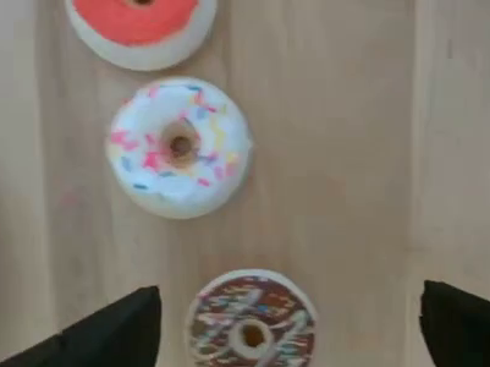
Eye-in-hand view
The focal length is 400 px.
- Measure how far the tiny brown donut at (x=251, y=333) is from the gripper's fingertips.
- 4.2cm
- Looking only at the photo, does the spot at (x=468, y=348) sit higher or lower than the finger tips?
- lower
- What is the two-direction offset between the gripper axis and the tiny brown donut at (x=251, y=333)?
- left by 1.0cm, down by 3.2cm
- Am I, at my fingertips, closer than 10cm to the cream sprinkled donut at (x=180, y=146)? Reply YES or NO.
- YES
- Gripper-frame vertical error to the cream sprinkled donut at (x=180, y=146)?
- up by 3.3cm
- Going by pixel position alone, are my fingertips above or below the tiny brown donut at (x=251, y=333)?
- above
